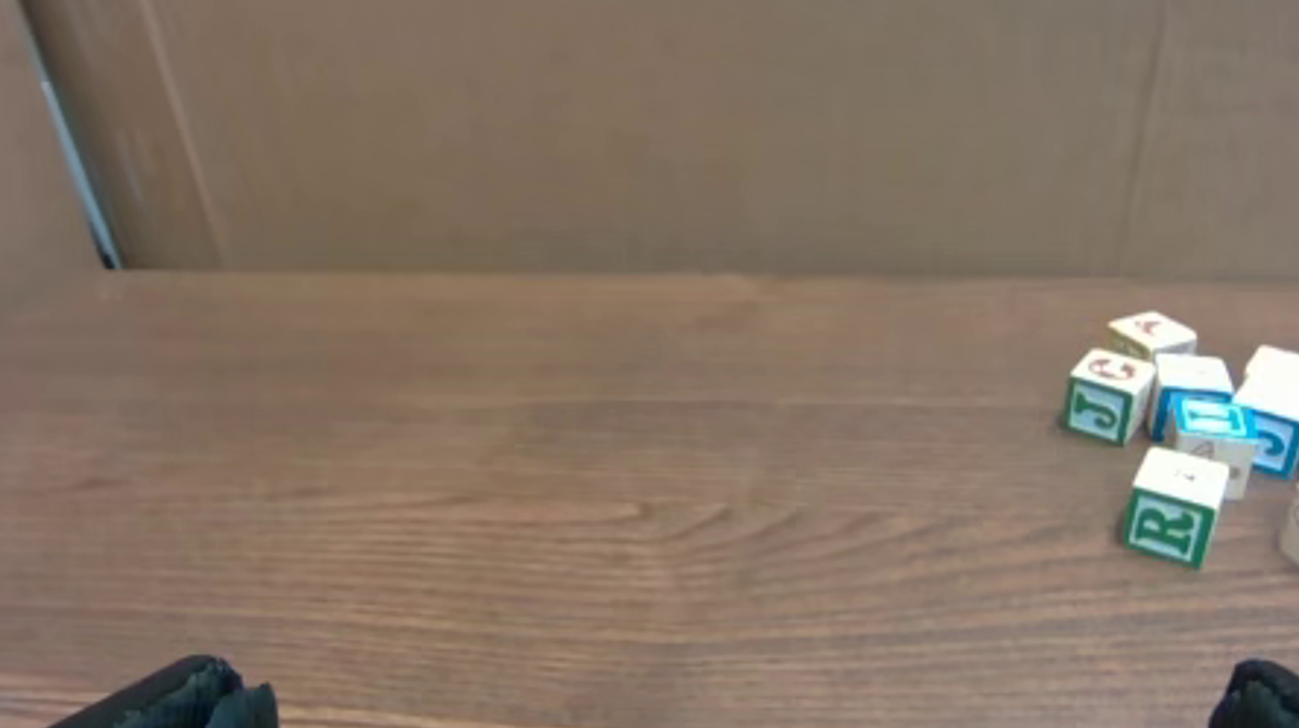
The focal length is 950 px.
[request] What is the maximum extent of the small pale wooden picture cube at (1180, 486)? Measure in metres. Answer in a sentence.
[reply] End to end, the small pale wooden picture cube at (1180, 486) spans about 0.040 metres.
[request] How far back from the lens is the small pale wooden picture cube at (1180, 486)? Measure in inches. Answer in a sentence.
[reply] The small pale wooden picture cube at (1180, 486) sits 13.8 inches from the camera.
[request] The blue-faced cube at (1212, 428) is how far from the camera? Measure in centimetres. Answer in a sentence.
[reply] The distance between the lens and the blue-faced cube at (1212, 428) is 38.3 centimetres.
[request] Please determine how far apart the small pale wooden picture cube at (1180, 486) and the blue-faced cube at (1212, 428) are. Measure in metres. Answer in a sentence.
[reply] The small pale wooden picture cube at (1180, 486) and the blue-faced cube at (1212, 428) sit about 0.047 metres from each other.
